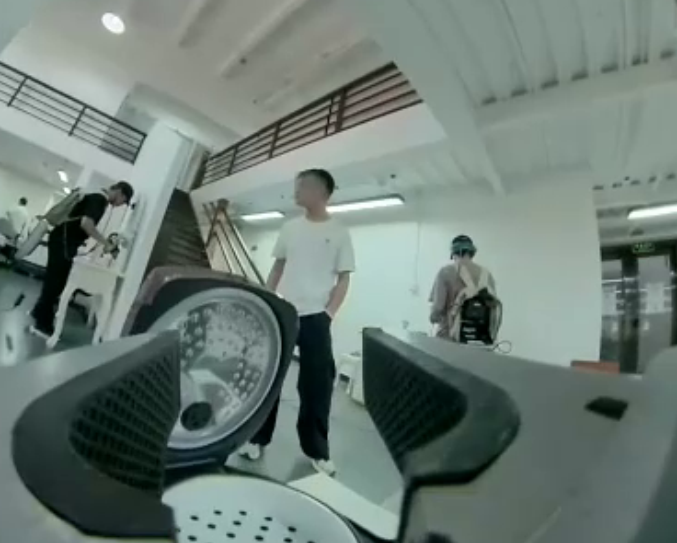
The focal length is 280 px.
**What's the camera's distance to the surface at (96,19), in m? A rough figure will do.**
2.9 m.

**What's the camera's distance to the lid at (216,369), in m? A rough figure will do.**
0.4 m.

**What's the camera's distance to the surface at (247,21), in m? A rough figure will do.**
4.0 m.

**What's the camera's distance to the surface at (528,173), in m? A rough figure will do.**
2.8 m.

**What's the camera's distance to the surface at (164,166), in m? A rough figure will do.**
2.0 m.

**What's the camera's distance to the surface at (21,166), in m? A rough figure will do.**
3.0 m.

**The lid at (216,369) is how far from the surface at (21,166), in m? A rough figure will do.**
Roughly 6.9 m.

